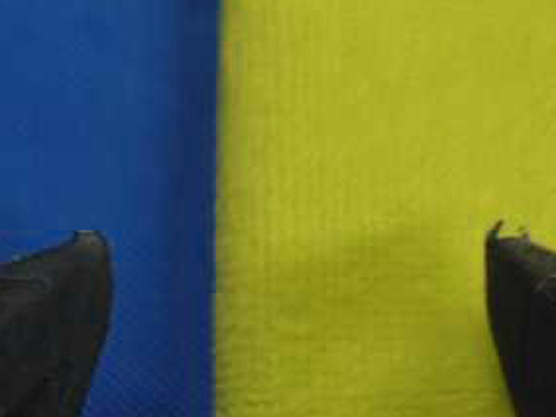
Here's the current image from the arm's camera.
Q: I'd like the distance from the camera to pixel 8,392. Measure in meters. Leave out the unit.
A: 0.13
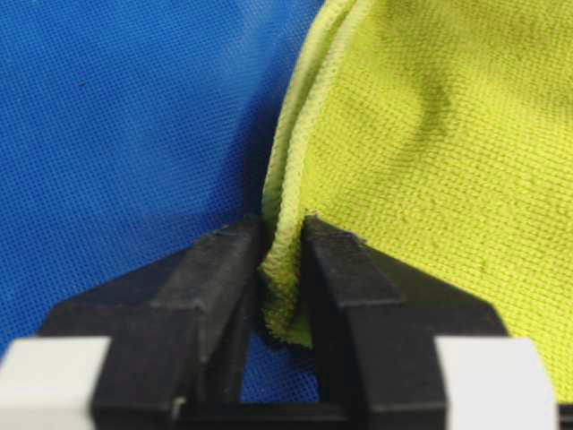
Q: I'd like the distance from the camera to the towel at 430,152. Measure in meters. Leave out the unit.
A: 0.15
